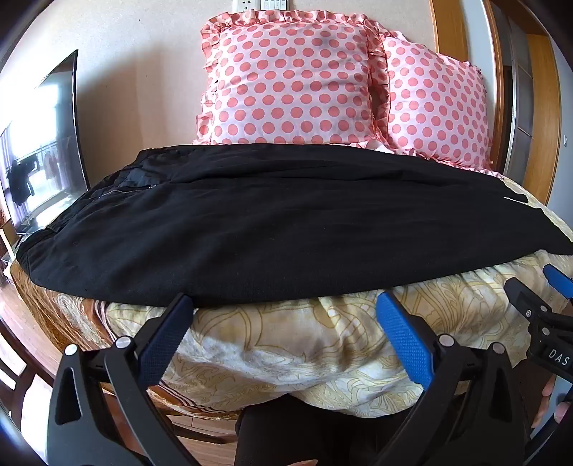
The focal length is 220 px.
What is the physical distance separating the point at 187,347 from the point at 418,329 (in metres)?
0.114

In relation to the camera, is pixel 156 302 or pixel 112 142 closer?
pixel 156 302

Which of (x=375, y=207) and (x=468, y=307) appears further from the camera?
(x=375, y=207)

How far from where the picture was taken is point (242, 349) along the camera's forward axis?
9.8 cm

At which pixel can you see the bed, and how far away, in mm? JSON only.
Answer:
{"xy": [322, 344], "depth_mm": 98}

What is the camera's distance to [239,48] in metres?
0.410

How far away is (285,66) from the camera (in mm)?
425

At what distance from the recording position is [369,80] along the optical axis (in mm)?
478

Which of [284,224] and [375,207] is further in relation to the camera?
[375,207]

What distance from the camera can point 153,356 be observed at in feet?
0.203

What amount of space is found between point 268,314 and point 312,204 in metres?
0.132

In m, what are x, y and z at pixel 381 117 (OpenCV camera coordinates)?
(0.271, -0.332, 0.522)

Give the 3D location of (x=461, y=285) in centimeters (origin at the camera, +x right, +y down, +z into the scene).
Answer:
(12.5, 3.7, 11.6)

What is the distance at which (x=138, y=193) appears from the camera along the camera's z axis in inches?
9.93

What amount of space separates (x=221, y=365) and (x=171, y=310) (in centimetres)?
4.7

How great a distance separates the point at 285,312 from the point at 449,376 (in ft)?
0.274

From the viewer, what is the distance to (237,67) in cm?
42.9

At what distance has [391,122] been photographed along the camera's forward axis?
496 mm
